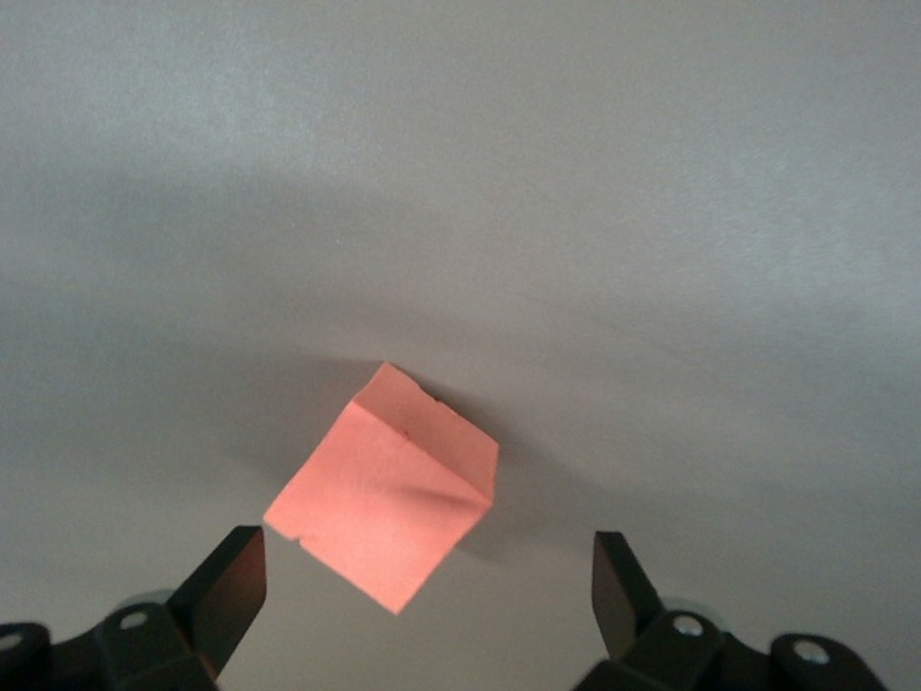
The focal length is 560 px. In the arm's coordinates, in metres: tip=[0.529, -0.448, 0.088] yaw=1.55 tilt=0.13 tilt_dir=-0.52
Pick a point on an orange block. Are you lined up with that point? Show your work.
Orange block: at (395, 485)
Spot straight below the gripper: (442, 507)
Gap right in the picture ≈ -0.017 m
Gap up in the picture ≈ 0.008 m
Picture right, in the arm's axes = (cos(yaw), sin(yaw)) = (cos(1.55), sin(1.55)) = (0.021, 1.000)
Picture up, in the arm's axes = (-sin(yaw), cos(yaw)) = (-1.000, 0.021)
Move = gap right × picture right + gap up × picture up = -0.017 × (0.021, 1.000) + 0.008 × (-1.000, 0.021) = (-0.008, -0.017) m
Goal = tip + move = (0.529, -0.448) + (-0.008, -0.017) = (0.521, -0.465) m
Distance to move = √((-0.008)² + (-0.017)²) = 0.019 m
Lined up (within 0.02 m)? 0.019 < 0.02, so yes
